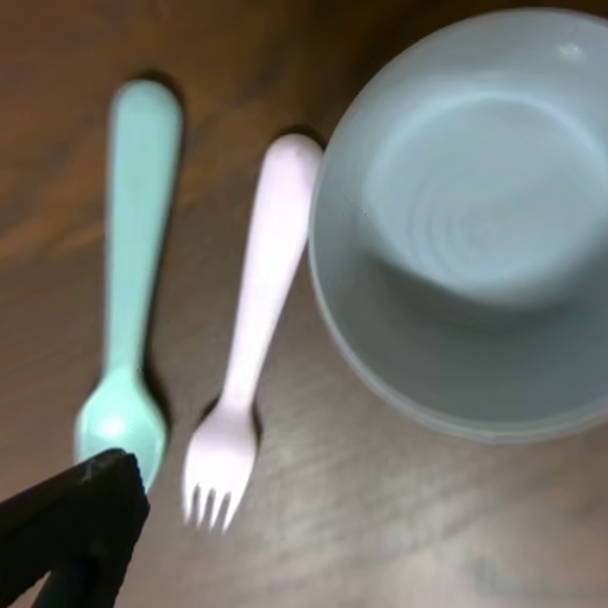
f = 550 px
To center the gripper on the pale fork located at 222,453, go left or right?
left

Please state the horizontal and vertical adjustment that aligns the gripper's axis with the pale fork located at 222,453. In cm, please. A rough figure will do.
6 cm left / 7 cm down

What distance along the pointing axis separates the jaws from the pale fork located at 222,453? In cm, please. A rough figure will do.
9 cm

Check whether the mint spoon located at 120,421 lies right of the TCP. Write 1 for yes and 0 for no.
0

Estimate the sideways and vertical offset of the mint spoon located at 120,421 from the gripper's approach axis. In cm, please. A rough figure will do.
10 cm left / 5 cm down

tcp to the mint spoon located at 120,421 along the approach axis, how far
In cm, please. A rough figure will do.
10 cm

